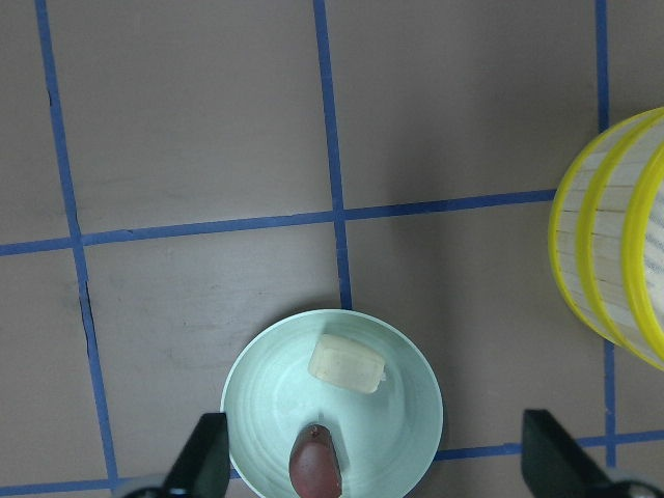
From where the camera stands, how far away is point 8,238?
17.33 inches

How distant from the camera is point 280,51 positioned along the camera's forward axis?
42.0 centimetres

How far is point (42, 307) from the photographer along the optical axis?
447 millimetres

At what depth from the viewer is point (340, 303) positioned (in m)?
0.446

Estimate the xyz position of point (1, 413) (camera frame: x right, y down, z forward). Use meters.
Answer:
(-0.323, 0.160, 0.460)

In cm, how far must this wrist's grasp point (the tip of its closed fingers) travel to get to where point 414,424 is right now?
31.4

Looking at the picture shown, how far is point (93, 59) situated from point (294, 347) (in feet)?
1.026

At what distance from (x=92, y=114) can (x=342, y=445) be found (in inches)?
15.03

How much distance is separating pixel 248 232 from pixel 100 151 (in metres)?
0.151

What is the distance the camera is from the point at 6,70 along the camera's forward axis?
423mm

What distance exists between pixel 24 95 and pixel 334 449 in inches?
16.84

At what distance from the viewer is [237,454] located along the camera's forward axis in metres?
0.439

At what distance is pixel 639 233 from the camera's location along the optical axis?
321mm

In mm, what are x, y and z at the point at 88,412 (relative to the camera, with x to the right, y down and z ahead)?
(-238, 158, 459)

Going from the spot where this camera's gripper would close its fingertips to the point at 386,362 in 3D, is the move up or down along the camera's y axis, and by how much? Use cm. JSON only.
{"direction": "down", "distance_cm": 4.9}

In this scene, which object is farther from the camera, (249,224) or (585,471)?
(249,224)

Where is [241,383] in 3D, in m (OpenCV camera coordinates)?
(-0.088, 0.124, 0.441)

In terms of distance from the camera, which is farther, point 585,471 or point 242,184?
point 242,184

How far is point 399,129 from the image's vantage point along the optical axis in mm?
427

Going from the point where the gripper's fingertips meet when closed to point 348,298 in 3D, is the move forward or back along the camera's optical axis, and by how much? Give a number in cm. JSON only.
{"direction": "forward", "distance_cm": 28.5}

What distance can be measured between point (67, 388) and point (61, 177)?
19.9 cm

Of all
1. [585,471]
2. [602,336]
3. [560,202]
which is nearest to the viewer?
[585,471]

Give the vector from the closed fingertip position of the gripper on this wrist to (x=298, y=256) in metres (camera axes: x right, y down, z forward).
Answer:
(-0.047, -0.050, 0.281)

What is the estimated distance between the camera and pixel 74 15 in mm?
418

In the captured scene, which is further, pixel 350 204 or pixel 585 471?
pixel 350 204

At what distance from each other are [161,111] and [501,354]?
0.382 m

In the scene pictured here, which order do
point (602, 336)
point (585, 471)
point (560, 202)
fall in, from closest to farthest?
point (585, 471) → point (560, 202) → point (602, 336)
